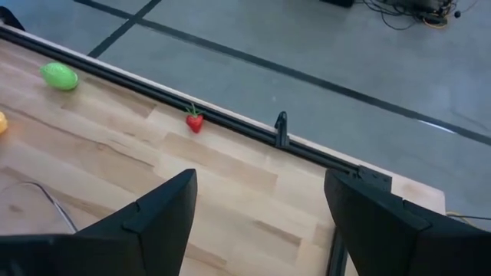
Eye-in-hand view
**Question:** Could you estimate how far the red toy strawberry is from the fingertips of the gripper?
**Answer:** The gap is 15.1 inches.

